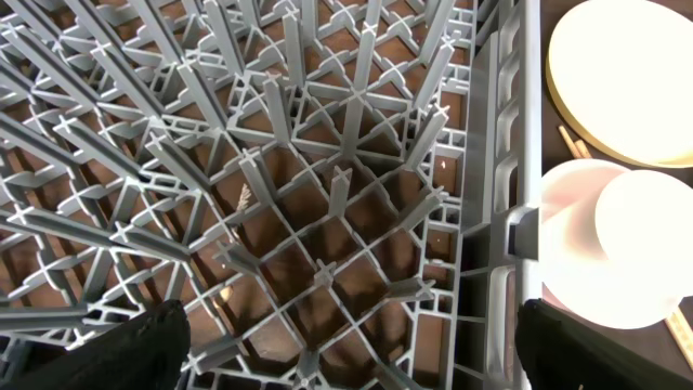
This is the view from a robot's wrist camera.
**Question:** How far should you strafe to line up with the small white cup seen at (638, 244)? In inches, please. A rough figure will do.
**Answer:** 7 to the right

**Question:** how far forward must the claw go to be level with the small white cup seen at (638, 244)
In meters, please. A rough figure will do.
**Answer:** 0.10

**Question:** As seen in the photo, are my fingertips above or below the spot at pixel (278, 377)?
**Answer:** above

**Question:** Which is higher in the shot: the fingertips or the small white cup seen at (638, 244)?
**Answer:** the small white cup seen at (638, 244)

